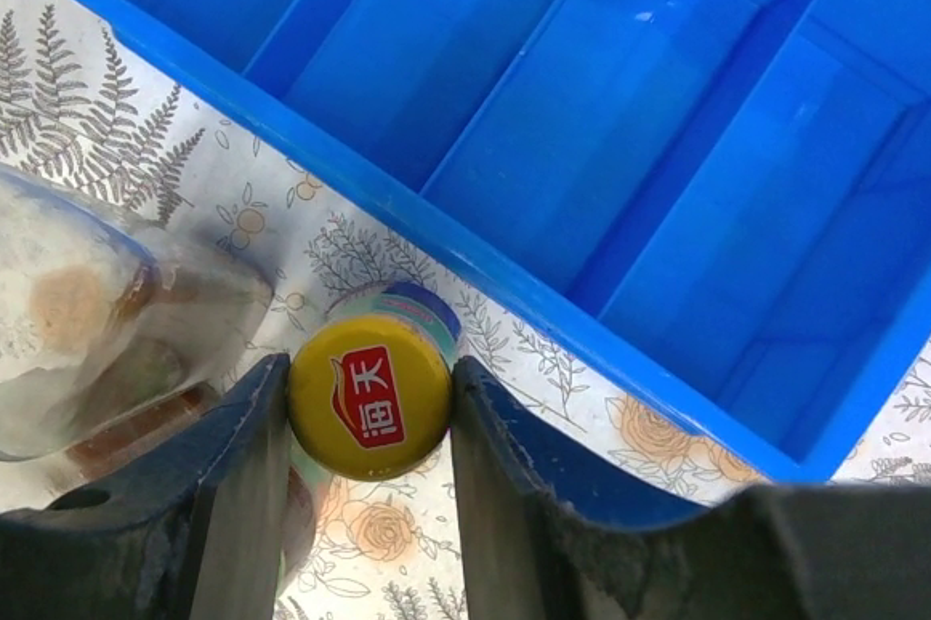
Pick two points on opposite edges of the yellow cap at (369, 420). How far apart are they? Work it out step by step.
Real size ~ 3.1 cm
Opposite edges: (369, 314), (369, 479)
Apparent size = 479 - 314 = 165 px
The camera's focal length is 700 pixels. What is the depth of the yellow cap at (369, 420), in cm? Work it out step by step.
Depth = focal length * real size / apparent size = 700 * 3.1 / 165 = 13.2 cm
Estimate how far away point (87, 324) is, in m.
0.14
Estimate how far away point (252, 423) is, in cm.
10.2
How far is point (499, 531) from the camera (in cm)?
8.2
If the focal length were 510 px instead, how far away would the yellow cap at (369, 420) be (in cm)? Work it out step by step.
Depth = focal length * real size / apparent size = 510 * 3.1 / 165 = 9.6 cm
